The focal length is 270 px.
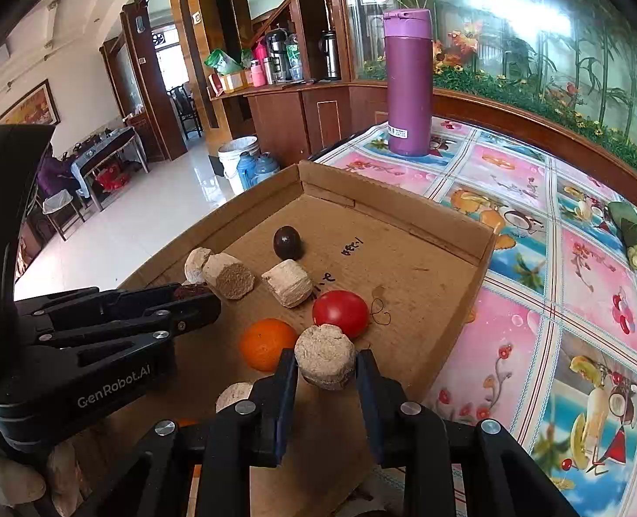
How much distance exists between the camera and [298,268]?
0.546ft

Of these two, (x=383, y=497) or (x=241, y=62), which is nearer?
(x=383, y=497)

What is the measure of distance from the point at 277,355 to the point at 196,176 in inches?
105.86

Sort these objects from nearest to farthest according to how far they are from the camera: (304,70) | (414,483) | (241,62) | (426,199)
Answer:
(414,483), (426,199), (304,70), (241,62)

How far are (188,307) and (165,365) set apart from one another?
5.9cm

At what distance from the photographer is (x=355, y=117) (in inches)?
49.46

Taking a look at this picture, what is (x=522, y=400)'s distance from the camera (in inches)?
4.34

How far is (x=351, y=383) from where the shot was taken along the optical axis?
137 millimetres

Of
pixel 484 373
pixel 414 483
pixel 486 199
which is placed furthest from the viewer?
pixel 486 199

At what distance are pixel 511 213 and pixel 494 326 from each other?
0.509 feet

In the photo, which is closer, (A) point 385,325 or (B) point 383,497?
(B) point 383,497

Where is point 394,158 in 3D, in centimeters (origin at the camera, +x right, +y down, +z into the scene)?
(10.3, -14.0, 34.3)

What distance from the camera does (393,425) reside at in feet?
0.217

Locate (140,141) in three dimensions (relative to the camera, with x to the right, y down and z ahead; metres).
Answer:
(-2.331, -1.615, 2.747)

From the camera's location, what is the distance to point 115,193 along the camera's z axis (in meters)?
2.736

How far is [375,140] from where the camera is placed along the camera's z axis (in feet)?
1.261

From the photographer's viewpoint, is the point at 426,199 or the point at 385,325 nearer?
the point at 385,325

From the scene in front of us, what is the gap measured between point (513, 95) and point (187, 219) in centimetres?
209.6

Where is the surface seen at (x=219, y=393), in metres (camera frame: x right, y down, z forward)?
(-0.061, 0.080, 0.139)

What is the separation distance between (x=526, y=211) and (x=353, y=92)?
1210mm

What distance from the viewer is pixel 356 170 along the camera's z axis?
325mm

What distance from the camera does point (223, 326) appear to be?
6.85 inches

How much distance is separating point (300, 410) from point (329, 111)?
4.614ft
